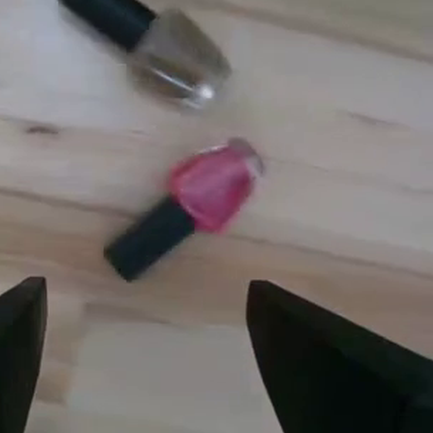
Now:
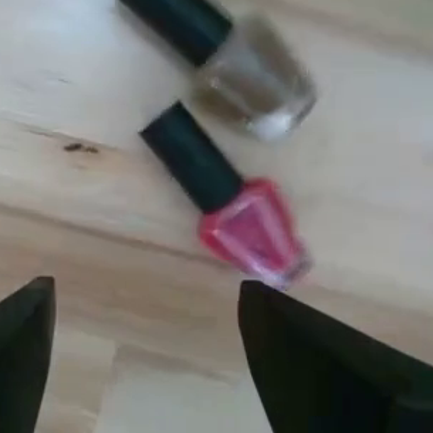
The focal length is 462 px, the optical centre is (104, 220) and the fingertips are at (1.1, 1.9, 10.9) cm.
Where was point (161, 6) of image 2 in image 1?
[95, 6]
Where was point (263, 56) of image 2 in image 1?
[182, 42]
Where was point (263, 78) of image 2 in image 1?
[184, 61]
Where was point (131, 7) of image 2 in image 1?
[71, 9]
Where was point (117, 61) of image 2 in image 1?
[67, 55]
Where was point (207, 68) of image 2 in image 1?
[137, 55]
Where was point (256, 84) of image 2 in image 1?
[178, 66]
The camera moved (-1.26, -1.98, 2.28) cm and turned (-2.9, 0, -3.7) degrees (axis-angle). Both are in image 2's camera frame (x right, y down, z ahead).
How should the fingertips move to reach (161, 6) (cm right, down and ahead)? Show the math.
Match in image 1: (95, 6)
Lens distortion: small
With the camera's turn undone = (95, 6) rotated by (2.9, 0, 3.7) degrees = (110, -23)
Disparity in x = 110 - 161 = -51 px
Pixels from centre = 110 - 104 = 6 px
Depth = (focal length * move right - pixels from centre * move ahead) / disparity = (462 * (-1.26) - 6 * 2.28) / (-51) = (-582.12 - 13.68) / (-51) = -595.8 / (-51) = 11.7 cm
Right of the camera = (x - centre x) * depth / focal length = (161 - 104) * 11.7 / 462 = 1.4 cm
Down from the camera = (y - centre y) * depth / focal length = (6 - 220) * 11.7 / 462 = -5.4 cm
Offset = (right, down, depth) - fingertips = (1.4, -5.4, 11.7) - (1.1, 1.9, 10.9) = (0.3, -7.3, 0.8) cm
If I closed now, would that point be between the fingertips? no
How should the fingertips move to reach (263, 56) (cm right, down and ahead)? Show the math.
Match in image 1: (182, 42)
Lens distortion: small
With the camera's turn undone = (182, 42) rotated by (2.9, 0, 3.7) degrees = (196, 20)
Disparity in x = 196 - 263 = -67 px
Pixels from centre = 196 - 104 = 92 px
Depth = (focal length * move right - pixels from centre * move ahead) / disparity = (462 * (-1.26) - 92 * 2.28) / (-67) = (-582.12 - 209.76) / (-67) = -791.88 / (-67) = 11.8 cm
Right of the camera = (x - centre x) * depth / focal length = (263 - 104) * 11.8 / 462 = 4.1 cm
Down from the camera = (y - centre y) * depth / focal length = (56 - 220) * 11.8 / 462 = -4.2 cm
Offset = (right, down, depth) - fingertips = (4.1, -4.2, 11.8) - (1.1, 1.9, 10.9) = (3.0, -6.1, 0.9) cm
If I closed now, would that point be between the fingertips? no
